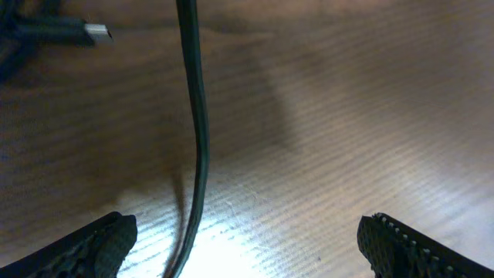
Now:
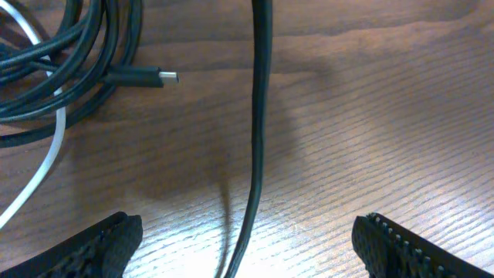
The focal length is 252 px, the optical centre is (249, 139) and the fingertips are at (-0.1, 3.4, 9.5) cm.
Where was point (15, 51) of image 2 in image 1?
out of view
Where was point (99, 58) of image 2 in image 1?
[5, 4]
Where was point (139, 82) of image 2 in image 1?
[60, 38]
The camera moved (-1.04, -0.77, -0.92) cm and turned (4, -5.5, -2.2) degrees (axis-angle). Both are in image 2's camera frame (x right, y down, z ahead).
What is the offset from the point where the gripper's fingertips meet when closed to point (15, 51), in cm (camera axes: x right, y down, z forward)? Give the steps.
Match in image 1: out of view, so can't triangulate
Estimated depth ~ 10.4 cm
Right of the camera ~ -9.8 cm
Down from the camera ~ -3.7 cm
From the fingertips = (right, down, depth) - fingertips = (-9.8, -3.7, 10.4) - (-0.1, 3.4, 9.5) = (-9.7, -7.1, 0.9) cm
Would closing now pinch that exact spot? no
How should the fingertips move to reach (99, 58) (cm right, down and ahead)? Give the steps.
Match in image 1: (5, 4)
Lens distortion: small
Without the rotation = (5, 4) rotated by (-4, 5.5, 2.2) degrees = (59, 28)
Parallax in x = 59 - 99 = -40 px
Pixels from centre = 59 - 249 = -190 px
Depth = (focal length * move right - pixels from centre * move ahead) / parallax = (252 * (-1.04) - (-190) * (-0.92)) / (-40) = (-262.08 - 174.8) / (-40) = -436.88 / (-40) = 10.9 cm
Right of the camera = (x - centre x) * depth / focal length = (99 - 249) * 10.9 / 252 = -6.5 cm
Down from the camera = (y - centre y) * depth / focal length = (58 - 139) * 10.9 / 252 = -3.5 cm
From the fingertips = (right, down, depth) - fingertips = (-6.5, -3.5, 10.9) - (-0.1, 3.4, 9.5) = (-6.4, -6.9, 1.4) cm
Would closing now pinch that exact spot? no
